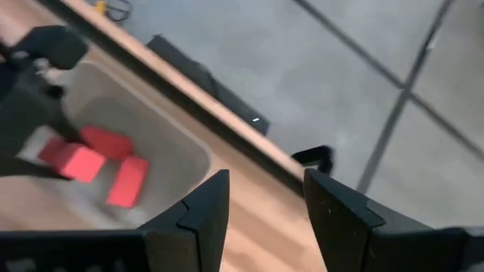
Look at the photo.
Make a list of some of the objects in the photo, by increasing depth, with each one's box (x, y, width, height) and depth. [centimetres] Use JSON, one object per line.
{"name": "black clamp", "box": [0, 26, 88, 152], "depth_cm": 19.8}
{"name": "gray plastic bin", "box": [42, 63, 168, 165], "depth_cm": 35.1}

